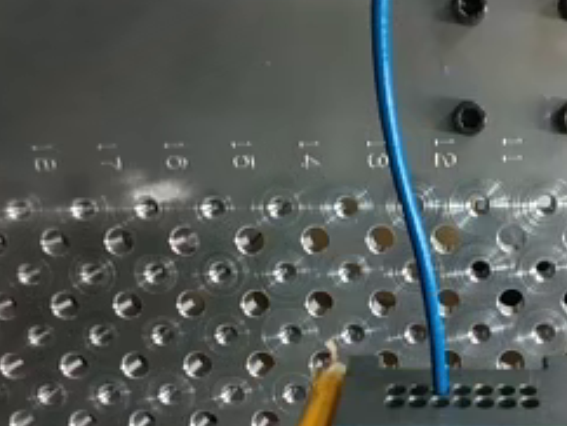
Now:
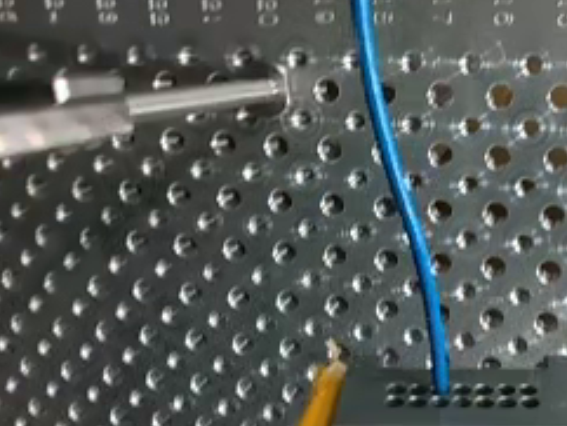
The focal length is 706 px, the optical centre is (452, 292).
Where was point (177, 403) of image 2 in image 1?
out of view
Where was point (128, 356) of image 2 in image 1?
out of view
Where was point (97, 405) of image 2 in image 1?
out of view
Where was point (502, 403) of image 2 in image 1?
on the gripper
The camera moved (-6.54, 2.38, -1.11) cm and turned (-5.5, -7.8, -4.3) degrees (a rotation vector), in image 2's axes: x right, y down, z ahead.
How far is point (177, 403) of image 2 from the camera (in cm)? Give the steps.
Match in image 1: out of view, so can't triangulate
Depth: about 30.2 cm
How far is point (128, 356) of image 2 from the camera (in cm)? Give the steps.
Match in image 1: out of view, so can't triangulate
Depth: about 29.9 cm
